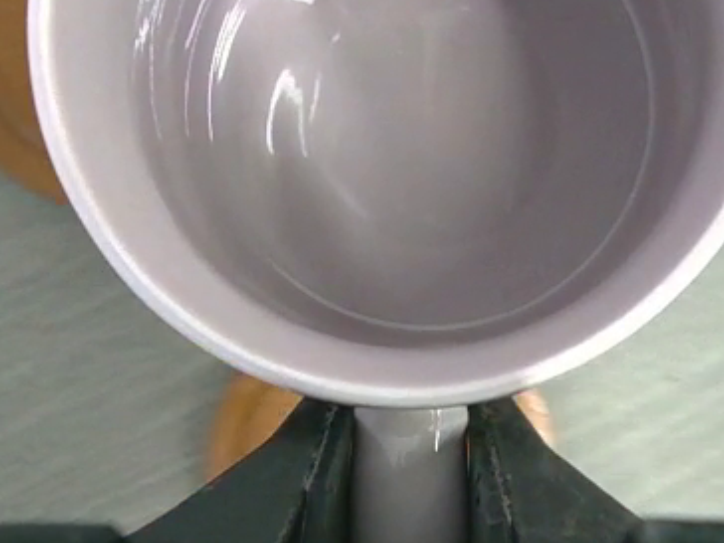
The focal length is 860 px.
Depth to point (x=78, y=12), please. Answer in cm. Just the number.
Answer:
10.6
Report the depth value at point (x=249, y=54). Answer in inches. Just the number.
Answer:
5.5
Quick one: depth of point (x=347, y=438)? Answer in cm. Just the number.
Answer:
11.7
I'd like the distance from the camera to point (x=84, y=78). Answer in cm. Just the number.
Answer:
10.8
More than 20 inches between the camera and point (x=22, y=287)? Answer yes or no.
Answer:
No
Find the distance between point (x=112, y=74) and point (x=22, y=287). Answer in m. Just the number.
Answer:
0.181
